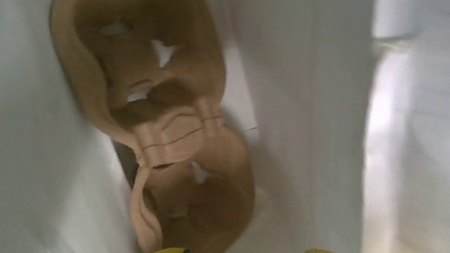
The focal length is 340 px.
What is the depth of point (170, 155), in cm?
17.7
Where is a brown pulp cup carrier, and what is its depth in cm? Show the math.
Location: (116, 12)
Edge pixels: (91, 120), (225, 71)
Size in pixels = sqrt((225 - 91)**2 + (120 - 71)**2) = 143 px
True size ~ 7.0 cm
Depth = focal length * true size / size in pixels = 340 * 7.0 / 143 = 16.6 cm
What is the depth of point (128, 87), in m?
0.169
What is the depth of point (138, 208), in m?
0.184
